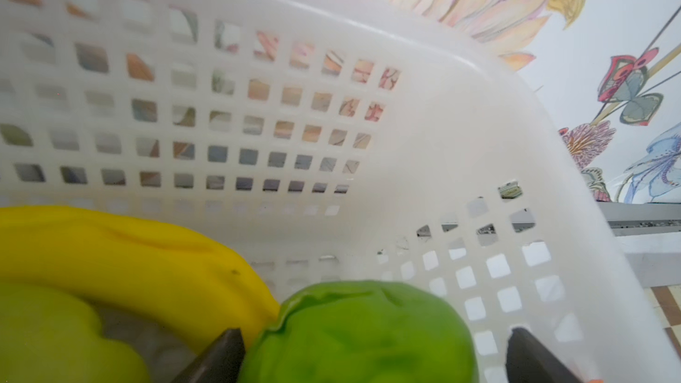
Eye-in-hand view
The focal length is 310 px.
Figure out whether the white basket at [462, 134] lies left or right of the hand.
Answer:
Relative to the end effector, the white basket at [462, 134] falls on the right.
Tell me how to nudge the arm so it's aiming right at the curved yellow banana at [144, 266].
Answer:
In the plane perpendicular to the gripper's axis, the tool must move to align with the curved yellow banana at [144, 266] by 2.6 in to the left and 1.0 in up.
Find: distance between gripper tips and the green fruit at [357, 378].
Answer:
The straight-line distance between the gripper tips and the green fruit at [357, 378] is 1.0 in.
